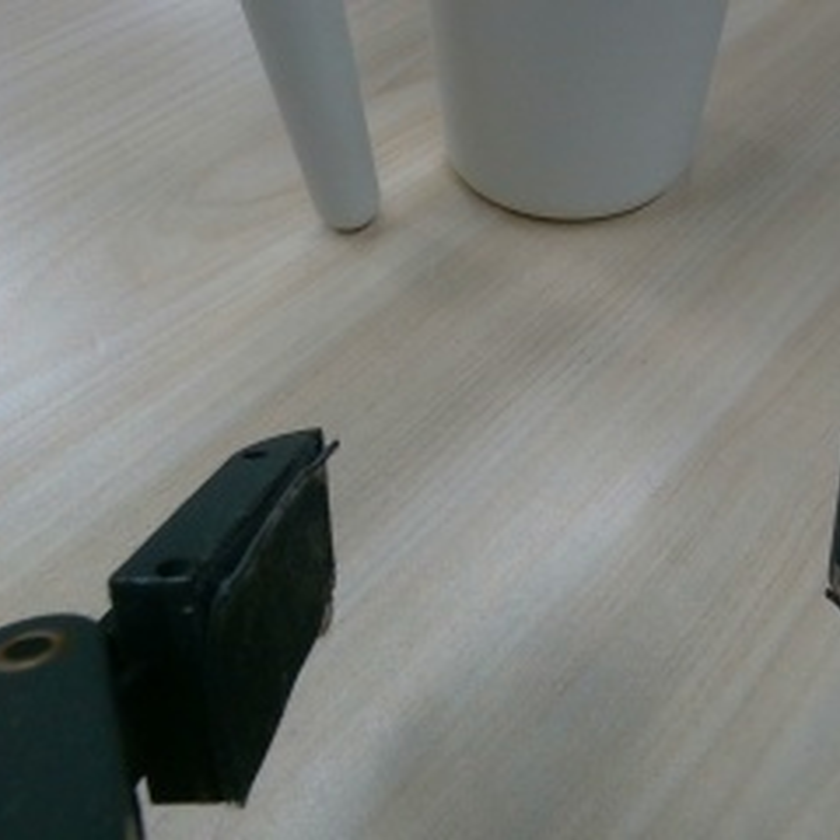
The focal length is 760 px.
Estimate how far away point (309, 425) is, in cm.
16.7
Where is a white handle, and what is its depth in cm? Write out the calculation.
Location: (337, 131)
Endpoints: (286, 119), (357, 98)
Span in pixels = √((357 − 286)² + (119 − 98)²) = 74 px
Physical span ≈ 1.7 cm
Distance = focal length × physical span / span in pixels = 760 × 1.7 / 74 = 17.5 cm
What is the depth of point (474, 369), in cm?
17.5
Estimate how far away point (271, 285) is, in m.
0.19
